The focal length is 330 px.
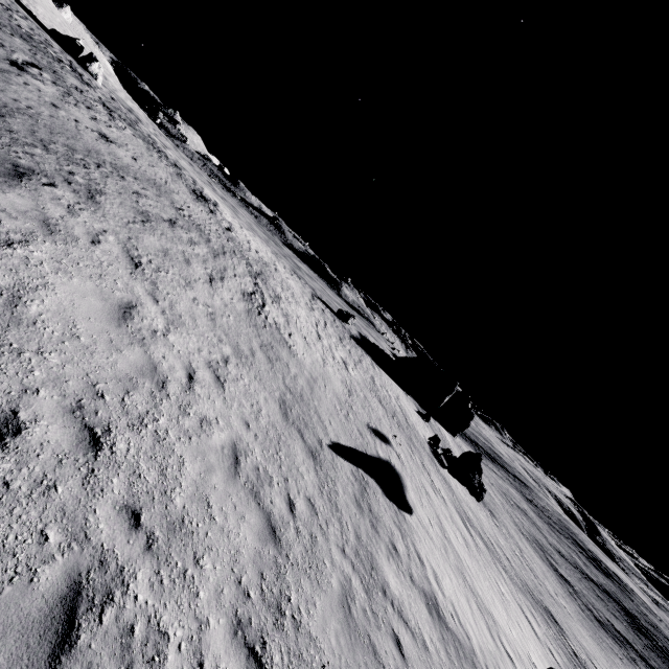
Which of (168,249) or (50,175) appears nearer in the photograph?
(50,175)

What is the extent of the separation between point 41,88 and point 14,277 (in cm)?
1157

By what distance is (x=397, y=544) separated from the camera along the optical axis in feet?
38.9

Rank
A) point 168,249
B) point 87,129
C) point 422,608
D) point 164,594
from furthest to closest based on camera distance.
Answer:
point 87,129 → point 168,249 → point 422,608 → point 164,594

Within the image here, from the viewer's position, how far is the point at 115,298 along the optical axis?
25.4ft

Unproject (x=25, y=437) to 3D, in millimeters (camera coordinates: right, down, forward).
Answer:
(-4091, 1364, 4430)

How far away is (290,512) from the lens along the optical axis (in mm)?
7984

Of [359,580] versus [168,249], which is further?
[168,249]

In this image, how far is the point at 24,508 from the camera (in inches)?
155

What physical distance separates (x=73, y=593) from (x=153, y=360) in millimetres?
4494

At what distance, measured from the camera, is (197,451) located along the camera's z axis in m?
6.76

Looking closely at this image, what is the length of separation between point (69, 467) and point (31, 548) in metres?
1.06

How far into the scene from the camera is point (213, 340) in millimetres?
10531

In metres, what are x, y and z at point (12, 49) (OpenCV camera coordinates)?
(-12.37, -10.93, 12.84)

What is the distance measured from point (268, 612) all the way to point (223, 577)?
42.5 inches

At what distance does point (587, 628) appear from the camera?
34.9 m

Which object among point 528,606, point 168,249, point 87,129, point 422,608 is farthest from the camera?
point 528,606

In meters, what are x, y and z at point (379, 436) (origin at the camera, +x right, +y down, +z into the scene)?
(2.68, 6.00, 19.70)

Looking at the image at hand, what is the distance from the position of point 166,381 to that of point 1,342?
9.31 ft

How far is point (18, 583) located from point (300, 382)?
11.2 meters

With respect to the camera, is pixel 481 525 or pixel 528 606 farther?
pixel 481 525

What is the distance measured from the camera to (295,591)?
6.49 meters

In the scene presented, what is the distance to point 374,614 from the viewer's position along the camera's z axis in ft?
26.5
